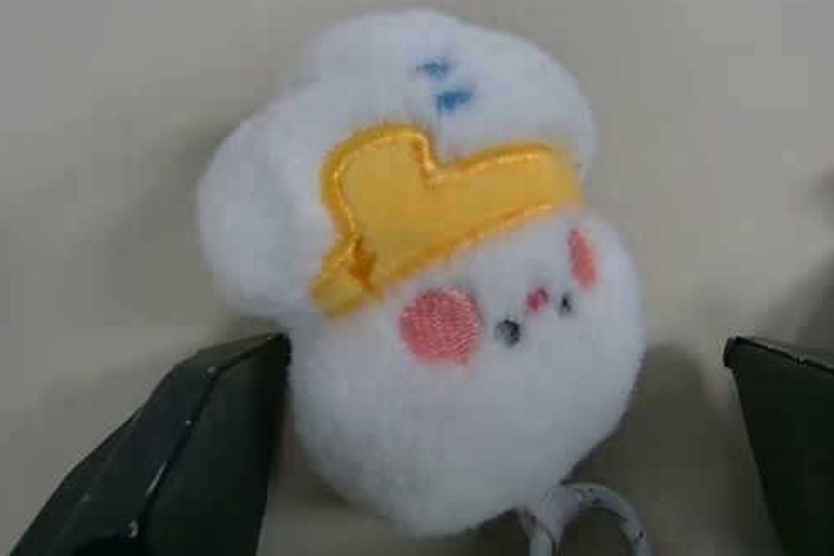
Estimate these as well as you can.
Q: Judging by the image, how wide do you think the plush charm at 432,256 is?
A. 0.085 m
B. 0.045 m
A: B.
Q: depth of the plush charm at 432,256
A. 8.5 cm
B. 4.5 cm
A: A.
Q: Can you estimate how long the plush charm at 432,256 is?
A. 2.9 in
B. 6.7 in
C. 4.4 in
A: A.
